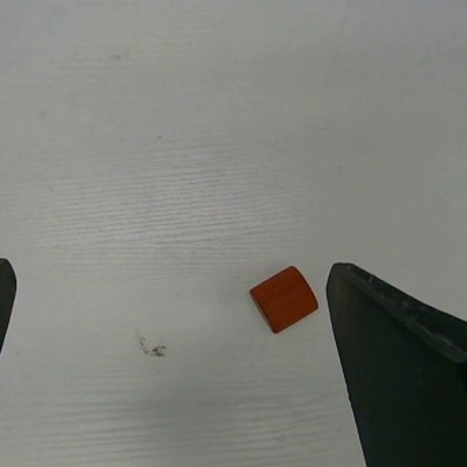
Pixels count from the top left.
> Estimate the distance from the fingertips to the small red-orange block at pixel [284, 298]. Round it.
16 centimetres
